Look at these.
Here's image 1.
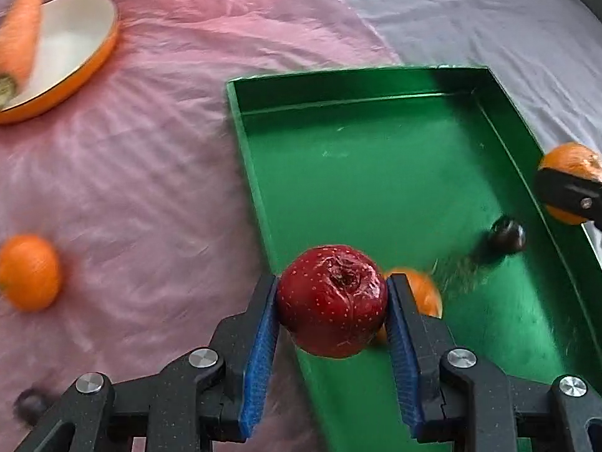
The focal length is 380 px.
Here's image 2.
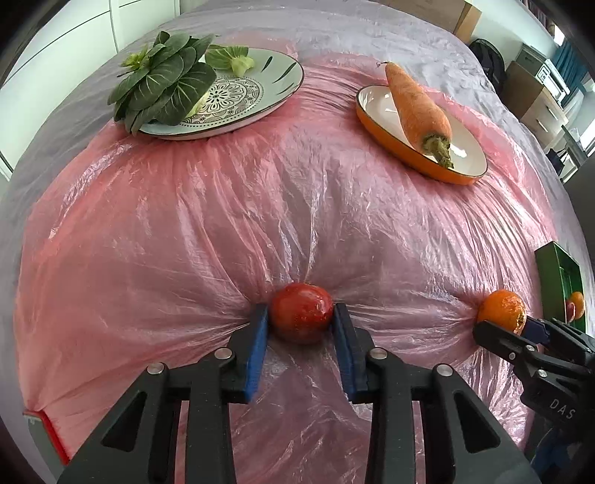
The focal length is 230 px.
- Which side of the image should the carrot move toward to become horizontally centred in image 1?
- Right.
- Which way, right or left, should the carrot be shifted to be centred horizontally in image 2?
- Left.
